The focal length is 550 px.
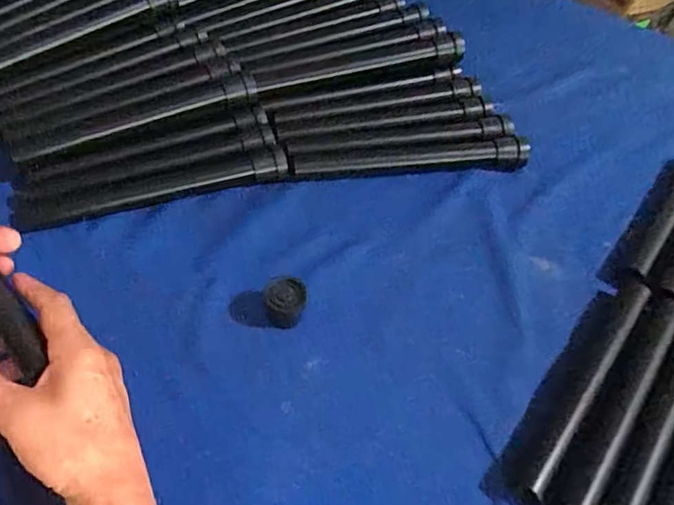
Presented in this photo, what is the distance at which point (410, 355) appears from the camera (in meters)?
0.458

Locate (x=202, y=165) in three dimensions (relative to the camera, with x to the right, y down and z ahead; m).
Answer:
(-0.133, -0.086, 0.536)

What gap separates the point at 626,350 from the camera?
454 mm

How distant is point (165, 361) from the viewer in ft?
1.387

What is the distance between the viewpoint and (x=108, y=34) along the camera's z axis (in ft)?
1.913

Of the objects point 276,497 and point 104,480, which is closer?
point 104,480

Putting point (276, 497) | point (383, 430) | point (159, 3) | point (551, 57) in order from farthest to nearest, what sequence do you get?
point (551, 57) > point (159, 3) > point (383, 430) > point (276, 497)

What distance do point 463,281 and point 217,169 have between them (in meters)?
0.258

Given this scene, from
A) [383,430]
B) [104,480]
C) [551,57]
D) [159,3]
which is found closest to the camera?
[104,480]

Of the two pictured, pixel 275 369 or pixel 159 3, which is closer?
pixel 275 369

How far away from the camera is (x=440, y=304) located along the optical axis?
491 millimetres

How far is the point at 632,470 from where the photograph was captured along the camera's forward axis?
39.5cm

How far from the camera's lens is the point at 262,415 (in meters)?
0.408

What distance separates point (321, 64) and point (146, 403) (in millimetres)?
411

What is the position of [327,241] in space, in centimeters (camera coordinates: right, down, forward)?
(-0.9, -1.0, 51.6)

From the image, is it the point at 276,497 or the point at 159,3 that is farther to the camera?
the point at 159,3

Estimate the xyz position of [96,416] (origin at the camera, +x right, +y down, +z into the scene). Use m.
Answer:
(-0.139, 0.095, 0.310)

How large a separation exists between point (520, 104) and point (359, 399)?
0.415 meters

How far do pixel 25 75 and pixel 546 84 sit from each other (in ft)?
1.959

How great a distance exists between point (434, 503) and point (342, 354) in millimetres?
127

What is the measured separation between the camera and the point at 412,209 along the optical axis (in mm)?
548

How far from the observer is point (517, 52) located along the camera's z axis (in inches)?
28.83

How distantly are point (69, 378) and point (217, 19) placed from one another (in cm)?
48.3
